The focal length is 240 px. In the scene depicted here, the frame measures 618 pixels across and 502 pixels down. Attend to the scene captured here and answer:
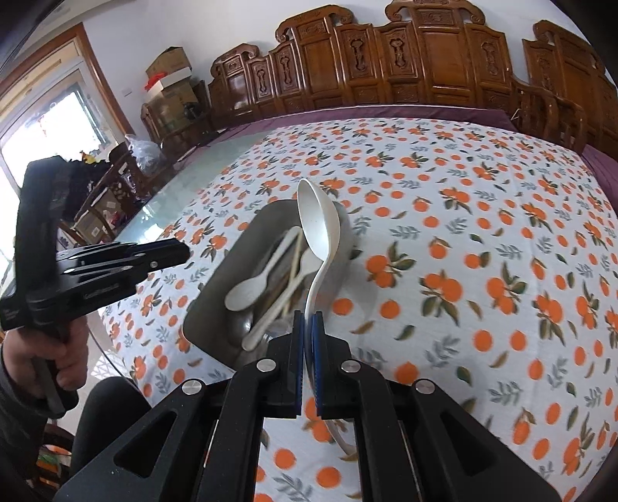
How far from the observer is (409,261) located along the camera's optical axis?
9.94 inches

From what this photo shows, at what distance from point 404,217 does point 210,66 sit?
6.861 feet

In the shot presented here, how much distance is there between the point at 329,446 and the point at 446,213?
304 mm

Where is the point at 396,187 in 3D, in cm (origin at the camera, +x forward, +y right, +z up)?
(34.3, 13.9, 11.4)

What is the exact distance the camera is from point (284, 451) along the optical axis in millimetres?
160

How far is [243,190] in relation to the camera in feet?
1.60

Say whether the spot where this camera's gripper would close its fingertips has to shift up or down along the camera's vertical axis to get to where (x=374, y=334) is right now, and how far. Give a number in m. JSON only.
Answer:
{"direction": "down", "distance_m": 0.034}

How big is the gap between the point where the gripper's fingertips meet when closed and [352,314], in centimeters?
11.5

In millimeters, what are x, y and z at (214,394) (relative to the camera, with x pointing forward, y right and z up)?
(69, -32, -47)

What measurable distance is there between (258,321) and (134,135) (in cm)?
233.5

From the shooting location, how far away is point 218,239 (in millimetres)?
396

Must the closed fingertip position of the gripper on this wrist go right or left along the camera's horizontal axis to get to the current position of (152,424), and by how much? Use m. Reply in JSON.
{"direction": "left", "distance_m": 0.046}

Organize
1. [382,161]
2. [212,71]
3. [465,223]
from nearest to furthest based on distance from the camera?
1. [465,223]
2. [382,161]
3. [212,71]

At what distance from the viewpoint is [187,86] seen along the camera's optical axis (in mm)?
1434

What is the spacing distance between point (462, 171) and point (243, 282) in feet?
1.28

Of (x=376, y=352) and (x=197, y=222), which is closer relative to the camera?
(x=376, y=352)

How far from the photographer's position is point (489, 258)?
0.709 ft

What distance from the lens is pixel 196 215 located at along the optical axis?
0.50 m

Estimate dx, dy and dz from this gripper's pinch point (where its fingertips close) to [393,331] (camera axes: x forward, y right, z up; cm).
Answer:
(7.8, 8.0, -3.1)

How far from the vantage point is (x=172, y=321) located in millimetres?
303

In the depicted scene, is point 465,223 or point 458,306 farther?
point 465,223

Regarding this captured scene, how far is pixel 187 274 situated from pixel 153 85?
200.7cm

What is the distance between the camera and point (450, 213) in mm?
277

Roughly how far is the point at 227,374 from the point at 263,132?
819mm

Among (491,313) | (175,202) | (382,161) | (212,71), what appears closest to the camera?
(491,313)

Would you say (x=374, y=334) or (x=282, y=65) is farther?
(x=282, y=65)

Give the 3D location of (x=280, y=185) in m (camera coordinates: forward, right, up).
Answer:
(0.450, -0.053, 0.146)
